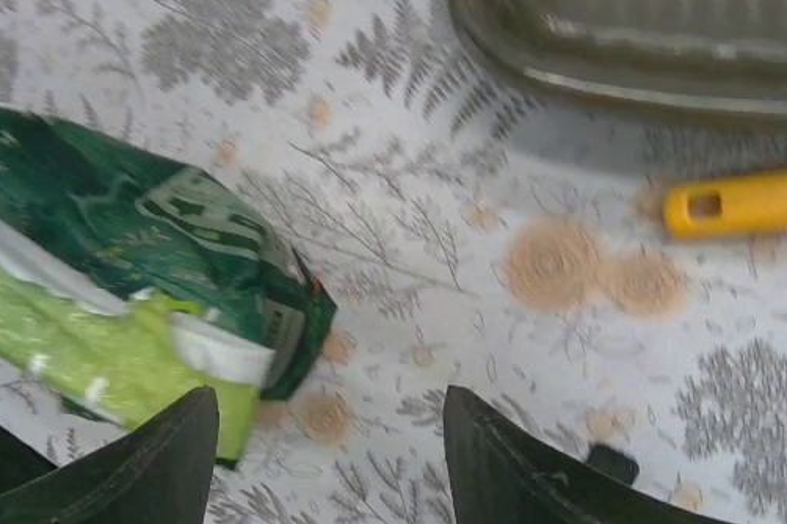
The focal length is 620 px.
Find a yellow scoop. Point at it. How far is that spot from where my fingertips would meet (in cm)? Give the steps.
Where the fingertips would meet: at (330, 400), depth ≈ 14.9 cm
Yellow scoop: at (783, 200), depth ≈ 23.7 cm
Ahead = object depth − fingertip depth = 23.7 − 14.9 = 8.8 cm
Right of the fingertips ≈ 17.5 cm
Down from the fingertips ≈ -6.6 cm
Straight-line distance = √(ahead² + right² + down²) = √(8.8² + 17.5² + (-6.6)²) = 20.7 cm
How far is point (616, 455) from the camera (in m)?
0.278
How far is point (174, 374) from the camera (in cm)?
18.8
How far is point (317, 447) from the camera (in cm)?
33.7
